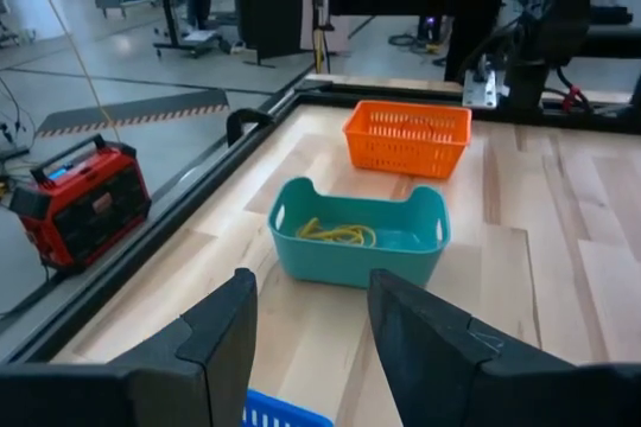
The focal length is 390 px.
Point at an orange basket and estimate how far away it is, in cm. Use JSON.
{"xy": [421, 144], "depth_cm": 46.5}
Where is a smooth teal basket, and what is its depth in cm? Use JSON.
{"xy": [408, 223], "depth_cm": 38.6}
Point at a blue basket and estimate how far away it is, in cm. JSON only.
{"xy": [271, 408], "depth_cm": 21.4}
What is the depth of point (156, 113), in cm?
306.3
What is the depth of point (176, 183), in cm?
217.2
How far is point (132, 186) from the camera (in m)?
1.731
